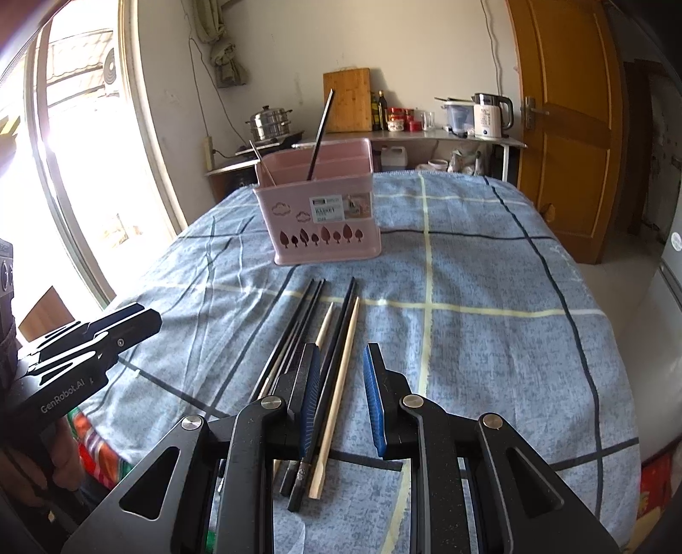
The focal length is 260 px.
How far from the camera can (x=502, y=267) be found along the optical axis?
0.898ft

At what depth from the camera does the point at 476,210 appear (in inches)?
15.79

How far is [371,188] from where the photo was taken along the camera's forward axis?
28.5 cm

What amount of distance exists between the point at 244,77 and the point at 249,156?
0.748 metres

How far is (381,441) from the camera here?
0.068 metres

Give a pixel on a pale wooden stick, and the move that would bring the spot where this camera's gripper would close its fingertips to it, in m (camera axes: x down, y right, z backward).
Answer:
(339, 384), offset (0.042, -0.001, -0.071)

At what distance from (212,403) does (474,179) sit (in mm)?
645

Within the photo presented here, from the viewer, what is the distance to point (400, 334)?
23.0 cm

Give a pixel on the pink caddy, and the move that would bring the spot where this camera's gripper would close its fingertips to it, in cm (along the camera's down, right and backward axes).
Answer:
(322, 213), offset (-12.3, -2.1, -17.7)

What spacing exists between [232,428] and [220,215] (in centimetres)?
60.4

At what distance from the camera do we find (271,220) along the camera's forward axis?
0.320 meters

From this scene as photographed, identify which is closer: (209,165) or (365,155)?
(365,155)

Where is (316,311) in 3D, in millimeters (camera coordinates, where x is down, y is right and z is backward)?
(26, -23, -273)

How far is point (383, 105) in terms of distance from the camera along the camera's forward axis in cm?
131.4

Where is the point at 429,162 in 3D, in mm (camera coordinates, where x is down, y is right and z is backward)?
(-773, 560, -1440)

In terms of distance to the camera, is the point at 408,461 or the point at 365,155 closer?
the point at 408,461

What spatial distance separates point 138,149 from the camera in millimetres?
1035

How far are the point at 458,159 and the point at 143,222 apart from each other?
3.590 metres

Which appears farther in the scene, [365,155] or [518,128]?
[518,128]

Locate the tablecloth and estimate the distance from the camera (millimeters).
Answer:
(490, 341), 203 millimeters
